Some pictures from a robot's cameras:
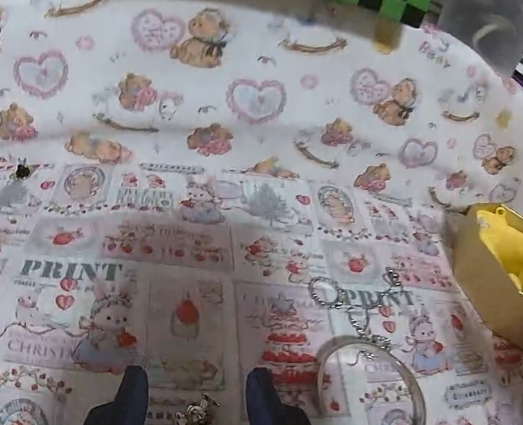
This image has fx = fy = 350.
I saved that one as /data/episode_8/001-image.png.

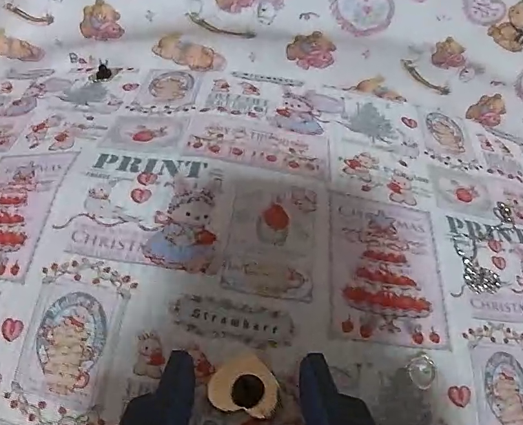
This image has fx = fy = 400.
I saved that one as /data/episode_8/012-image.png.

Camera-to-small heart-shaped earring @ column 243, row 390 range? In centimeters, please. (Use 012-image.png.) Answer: 12 centimeters, roughly.
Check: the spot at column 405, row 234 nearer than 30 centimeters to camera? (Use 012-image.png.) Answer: yes
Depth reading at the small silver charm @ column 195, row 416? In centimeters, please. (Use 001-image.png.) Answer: 12 centimeters, roughly.
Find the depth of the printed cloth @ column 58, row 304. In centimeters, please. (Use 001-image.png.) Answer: It's 14 centimeters away.
